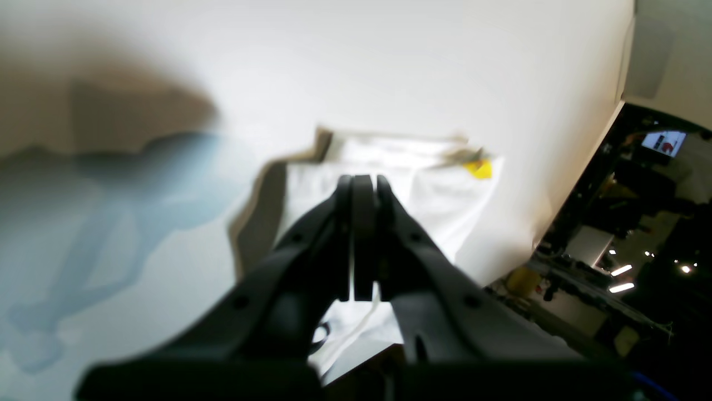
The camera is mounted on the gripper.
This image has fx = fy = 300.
Check the photo: how much farther is the point at (484, 94) than the point at (485, 22)? Reply in plain English.
Roughly 5.3 cm farther from the camera.

Depth ordering question: the point at (468, 48) in front of the point at (47, 224) relative to the camera? Return a boolean.
false

What distance separates the point at (288, 190) from the camera? Reply in plain English.
About 16.8 cm from the camera.

Find the distance between the point at (33, 303) and the camera. Reply in plain English.
Estimated at 10.9 cm.

